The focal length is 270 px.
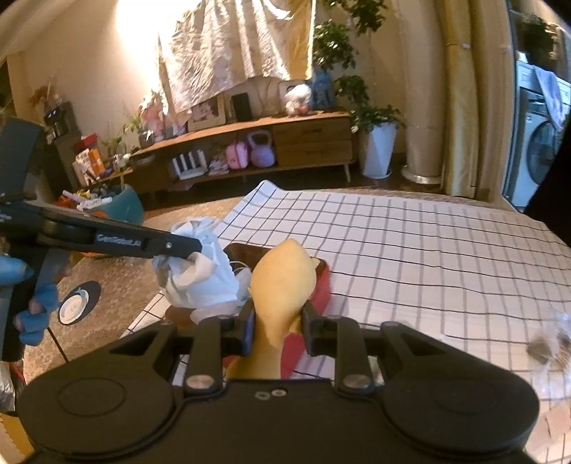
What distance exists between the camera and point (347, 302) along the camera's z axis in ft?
1.263

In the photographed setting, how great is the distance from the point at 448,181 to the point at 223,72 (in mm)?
1681

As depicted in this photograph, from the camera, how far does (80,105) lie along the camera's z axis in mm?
1830

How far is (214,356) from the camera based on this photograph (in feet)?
0.224

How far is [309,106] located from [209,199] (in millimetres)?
996

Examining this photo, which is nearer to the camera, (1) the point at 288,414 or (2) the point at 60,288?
(1) the point at 288,414

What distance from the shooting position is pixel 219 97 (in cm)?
177.9

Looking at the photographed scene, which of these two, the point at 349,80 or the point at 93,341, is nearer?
the point at 93,341

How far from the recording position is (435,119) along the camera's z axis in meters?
1.326

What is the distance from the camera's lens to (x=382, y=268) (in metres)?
0.425

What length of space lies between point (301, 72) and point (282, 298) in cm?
186.5

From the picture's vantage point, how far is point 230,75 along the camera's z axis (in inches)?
62.66

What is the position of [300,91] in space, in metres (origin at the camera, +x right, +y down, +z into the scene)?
(0.137, -0.998, 1.545)

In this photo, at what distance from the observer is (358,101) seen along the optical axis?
1.565 m

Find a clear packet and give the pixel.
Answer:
(550, 343)

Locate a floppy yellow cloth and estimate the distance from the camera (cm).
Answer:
(282, 282), 13.0 cm

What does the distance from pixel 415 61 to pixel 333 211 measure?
1359 mm

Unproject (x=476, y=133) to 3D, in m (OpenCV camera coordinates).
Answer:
(1.153, -0.641, 1.140)

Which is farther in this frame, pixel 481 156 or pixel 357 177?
pixel 357 177
